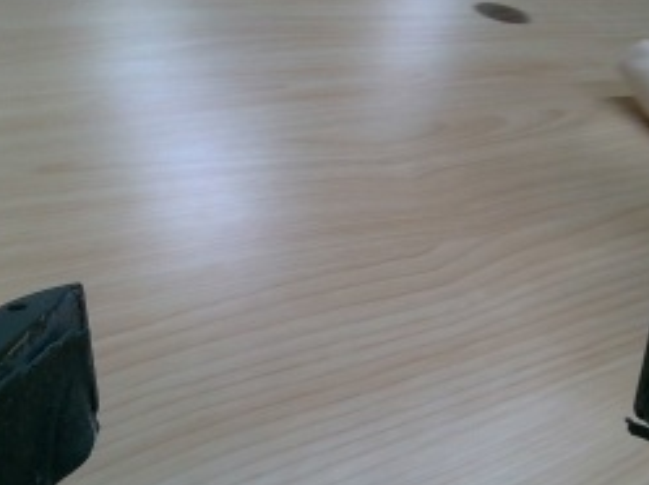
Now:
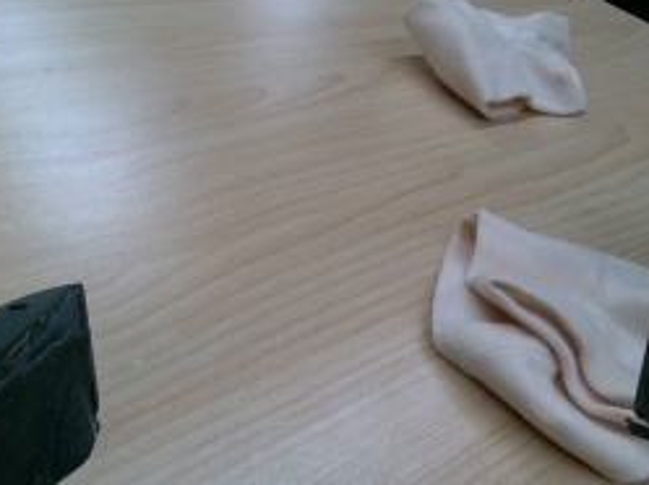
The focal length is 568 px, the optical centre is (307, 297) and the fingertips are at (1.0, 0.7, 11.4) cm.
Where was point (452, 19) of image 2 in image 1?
out of view
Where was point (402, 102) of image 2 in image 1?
[617, 136]
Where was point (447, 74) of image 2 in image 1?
out of view
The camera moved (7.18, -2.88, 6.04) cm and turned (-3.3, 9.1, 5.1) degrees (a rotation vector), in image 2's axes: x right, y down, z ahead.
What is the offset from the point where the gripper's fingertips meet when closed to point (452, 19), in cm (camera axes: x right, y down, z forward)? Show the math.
Match in image 1: out of view, so can't triangulate
Depth: about 30.2 cm
Right of the camera = (x - centre x) * depth / focal length = (452 - 307) * 30.2 / 568 = 7.7 cm
Down from the camera = (y - centre y) * depth / focal length = (19 - 297) * 30.2 / 568 = -14.8 cm
Offset = (right, down, depth) - fingertips = (7.7, -14.8, 30.2) - (1.0, 0.7, 11.4) = (6.7, -15.5, 18.8) cm
Between the fingers? no
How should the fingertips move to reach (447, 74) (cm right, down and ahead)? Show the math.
Match in image 1: out of view, so can't triangulate
Depth: about 30.0 cm
Right of the camera = (x - centre x) * depth / focal length = (447 - 307) * 30.0 / 568 = 7.4 cm
Down from the camera = (y - centre y) * depth / focal length = (74 - 297) * 30.0 / 568 = -11.8 cm
Offset = (right, down, depth) - fingertips = (7.4, -11.8, 30.0) - (1.0, 0.7, 11.4) = (6.4, -12.5, 18.6) cm
Between the fingers? no
